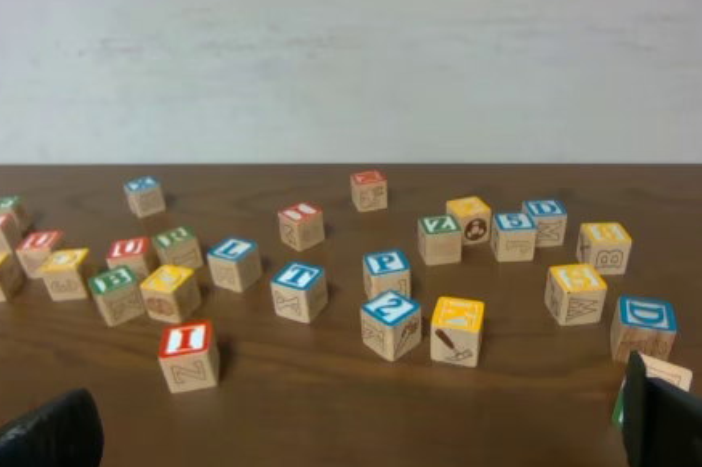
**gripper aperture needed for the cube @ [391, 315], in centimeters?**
That'd be about 3.8 centimetres.

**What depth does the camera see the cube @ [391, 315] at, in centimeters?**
The cube @ [391, 315] sits about 33.4 centimetres away.

